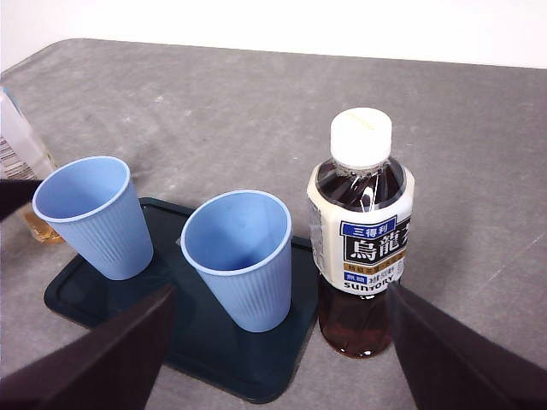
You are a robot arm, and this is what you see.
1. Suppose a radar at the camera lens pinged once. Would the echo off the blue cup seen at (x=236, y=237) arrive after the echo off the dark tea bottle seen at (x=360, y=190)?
yes
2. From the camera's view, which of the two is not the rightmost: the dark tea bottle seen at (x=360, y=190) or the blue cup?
the blue cup
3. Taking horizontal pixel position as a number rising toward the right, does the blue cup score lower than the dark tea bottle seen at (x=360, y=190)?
yes
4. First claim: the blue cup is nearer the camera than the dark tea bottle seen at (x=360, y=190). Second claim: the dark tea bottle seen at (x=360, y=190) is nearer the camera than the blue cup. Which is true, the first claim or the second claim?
the second claim
